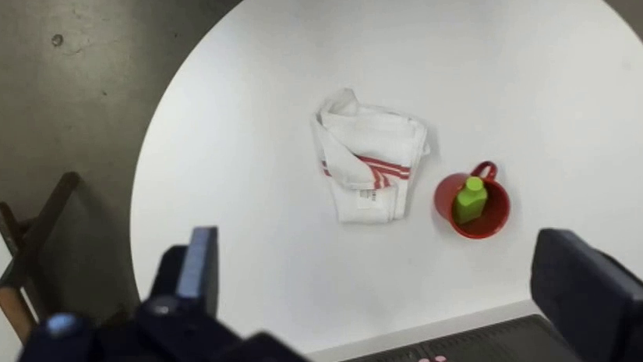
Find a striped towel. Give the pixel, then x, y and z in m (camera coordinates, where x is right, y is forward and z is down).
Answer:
[388,133], at (0.097, 0.860, -0.071)

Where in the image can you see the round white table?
[248,140]

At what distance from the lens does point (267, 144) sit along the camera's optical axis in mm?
877

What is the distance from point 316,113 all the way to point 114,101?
3.084 feet

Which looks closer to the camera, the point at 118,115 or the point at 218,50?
the point at 218,50

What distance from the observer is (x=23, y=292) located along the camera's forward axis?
3.587 ft

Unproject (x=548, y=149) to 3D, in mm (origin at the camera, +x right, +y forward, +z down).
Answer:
(348, 928, -49)

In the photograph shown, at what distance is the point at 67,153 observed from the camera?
1.607 meters

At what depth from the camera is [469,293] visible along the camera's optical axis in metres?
0.960

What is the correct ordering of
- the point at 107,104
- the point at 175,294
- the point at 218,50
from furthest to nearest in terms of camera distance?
the point at 107,104
the point at 218,50
the point at 175,294

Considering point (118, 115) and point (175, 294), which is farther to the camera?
point (118, 115)

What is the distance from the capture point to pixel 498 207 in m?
0.871

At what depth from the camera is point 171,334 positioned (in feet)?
0.345

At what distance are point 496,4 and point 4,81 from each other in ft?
4.393

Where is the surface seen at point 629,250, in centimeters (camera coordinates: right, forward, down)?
(49.1, 97.5, 11.3)

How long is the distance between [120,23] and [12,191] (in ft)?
1.939

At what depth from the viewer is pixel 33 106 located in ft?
5.159

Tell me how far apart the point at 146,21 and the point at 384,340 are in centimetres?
111.2

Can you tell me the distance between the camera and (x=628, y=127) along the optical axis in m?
0.937

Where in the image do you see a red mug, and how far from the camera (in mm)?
(446, 196), 892 mm
